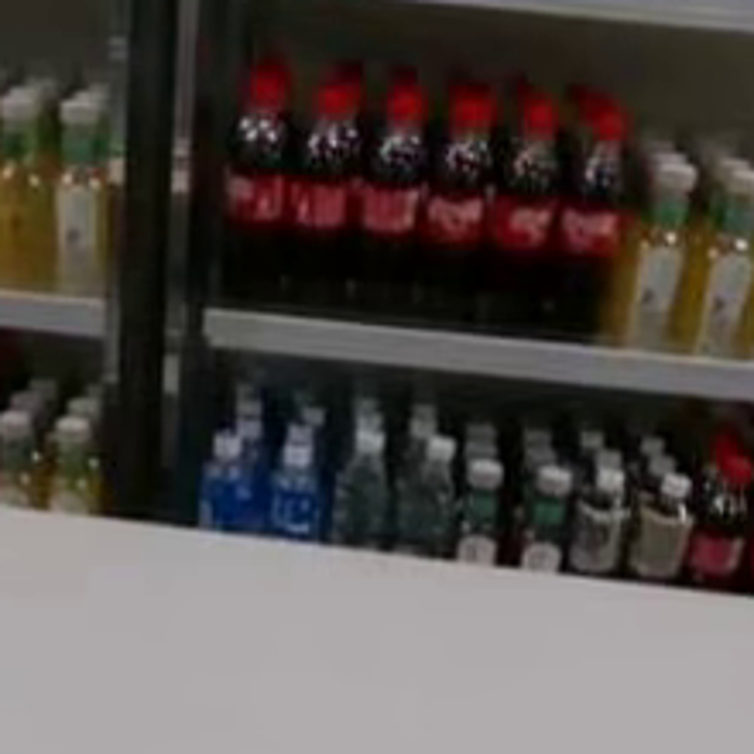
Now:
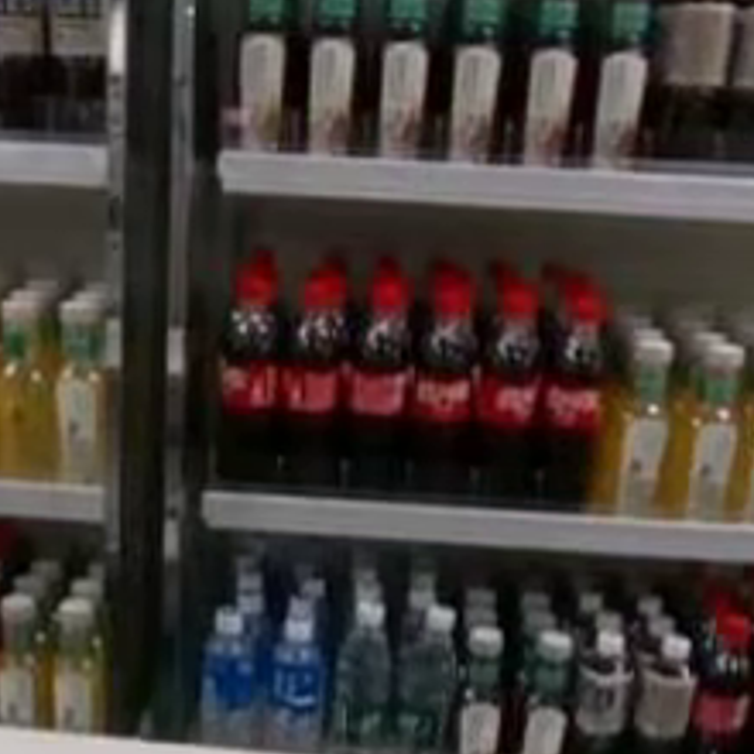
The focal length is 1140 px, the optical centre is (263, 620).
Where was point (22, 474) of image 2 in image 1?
[19, 285]
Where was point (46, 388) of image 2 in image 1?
[45, 194]
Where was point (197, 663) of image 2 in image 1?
[194, 486]
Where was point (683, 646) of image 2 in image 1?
[683, 485]
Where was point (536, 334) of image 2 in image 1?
[555, 154]
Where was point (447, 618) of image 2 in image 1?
[447, 449]
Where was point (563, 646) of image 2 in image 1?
[563, 481]
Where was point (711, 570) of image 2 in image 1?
[715, 410]
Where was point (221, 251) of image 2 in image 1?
[230, 53]
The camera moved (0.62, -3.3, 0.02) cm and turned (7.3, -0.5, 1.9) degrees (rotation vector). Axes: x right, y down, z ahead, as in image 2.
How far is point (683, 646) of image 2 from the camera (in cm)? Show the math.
Match in image 1: (683, 485)
Lens distortion: small
With the camera's turn undone = (683, 485) rotated by (-7.3, 0.5, -1.9) degrees = (689, 617)
Shift in y = 617 - 646 = -29 px
Pixels from centre = 617 - 620 = -3 px
Depth = (focal length * move down - pixels from centre * move ahead) / shift = (1140 * (-3.3) - (-3) * 0.02) / (-29) = (-3762 - (-0.06)) / (-29) = -3761.94 / (-29) = 129.7 cm
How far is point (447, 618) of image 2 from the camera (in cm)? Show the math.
Match in image 1: (447, 449)
Lens distortion: small
With the camera's turn undone = (447, 449) rotated by (-7.3, 0.5, -1.9) degrees = (452, 589)
Shift in y = 589 - 618 = -29 px
Pixels from centre = 589 - 620 = -31 px
Depth = (focal length * move down - pixels from centre * move ahead) / shift = (1140 * (-3.3) - (-31) * 0.02) / (-29) = (-3762 - (-0.62)) / (-29) = -3761.38 / (-29) = 129.7 cm
